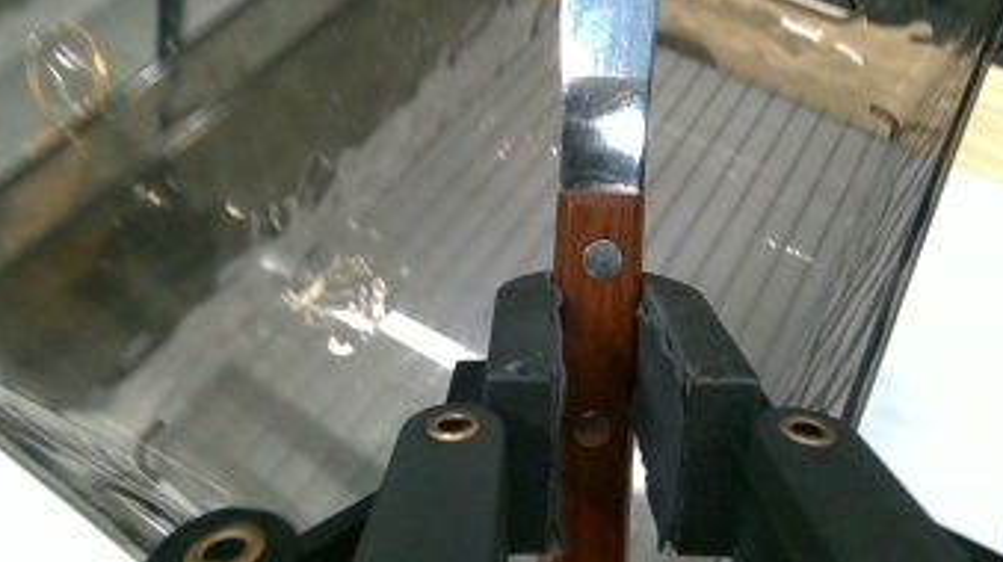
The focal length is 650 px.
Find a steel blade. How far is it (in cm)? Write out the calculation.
Position in the image: (610, 13)
Edge pixels: (563, 57), (652, 57)
Size in pixels = 652 - 563 = 89 px
Actual size ≈ 1.2 cm
Depth = focal length × actual size / size in pixels = 650 × 1.2 / 89 = 8.8 cm
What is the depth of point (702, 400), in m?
0.07
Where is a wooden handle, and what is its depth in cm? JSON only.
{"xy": [593, 353], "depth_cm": 8.9}
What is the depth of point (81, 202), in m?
0.15
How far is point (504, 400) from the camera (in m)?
0.07
